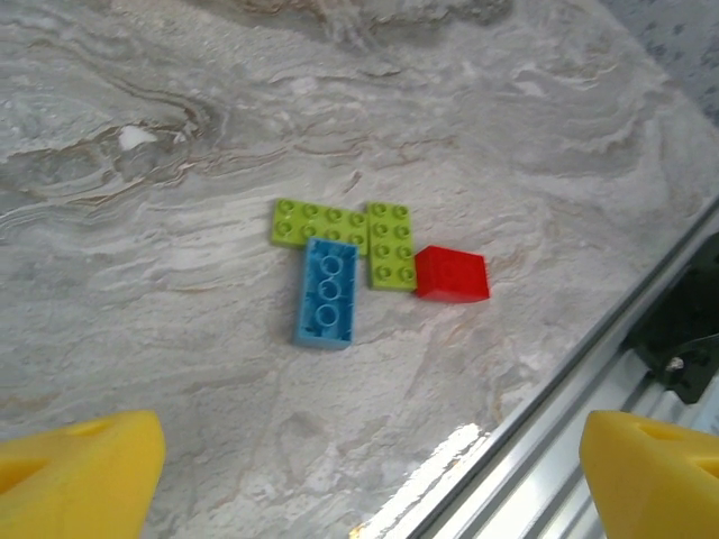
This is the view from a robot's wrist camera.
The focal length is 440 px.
* **measured depth of the loose blue brick at <327, 292>:** 27.1 centimetres.
* **the red brick at <452, 275> side-to-side offset relative to the gripper:** Right by 5.4 centimetres.
* **the red brick at <452, 275> along-axis offset from fingertips:** 19.6 centimetres.
* **L/R of the loose blue brick at <327, 292> w.r.t. gripper:** Left.
